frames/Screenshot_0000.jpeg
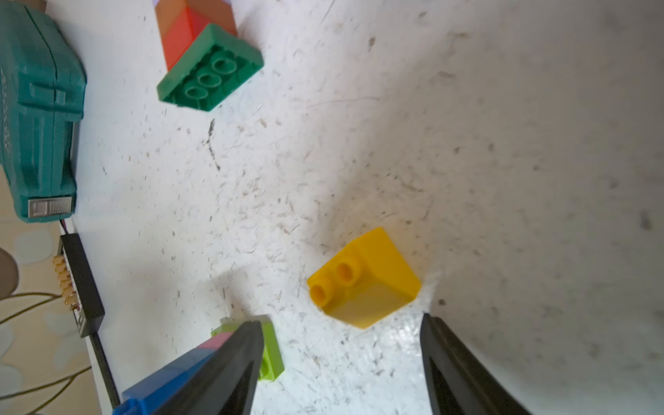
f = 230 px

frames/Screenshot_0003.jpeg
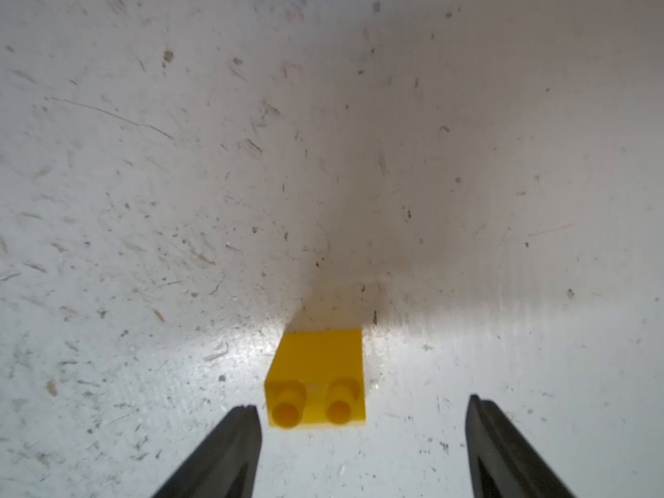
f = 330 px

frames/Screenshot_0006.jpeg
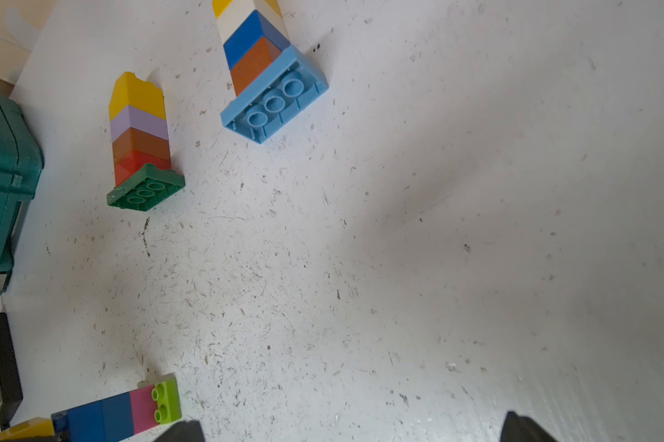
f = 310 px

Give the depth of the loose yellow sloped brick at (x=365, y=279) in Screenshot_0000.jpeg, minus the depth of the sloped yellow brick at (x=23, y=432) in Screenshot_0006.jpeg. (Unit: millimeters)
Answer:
-110
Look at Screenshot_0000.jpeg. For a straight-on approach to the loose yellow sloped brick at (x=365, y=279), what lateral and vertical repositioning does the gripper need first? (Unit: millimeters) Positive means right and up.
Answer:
+10, +23
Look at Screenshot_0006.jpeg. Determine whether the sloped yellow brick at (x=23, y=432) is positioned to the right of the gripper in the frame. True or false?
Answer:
False.
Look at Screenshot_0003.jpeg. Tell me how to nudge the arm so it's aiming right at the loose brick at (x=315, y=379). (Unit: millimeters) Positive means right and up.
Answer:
-14, +1
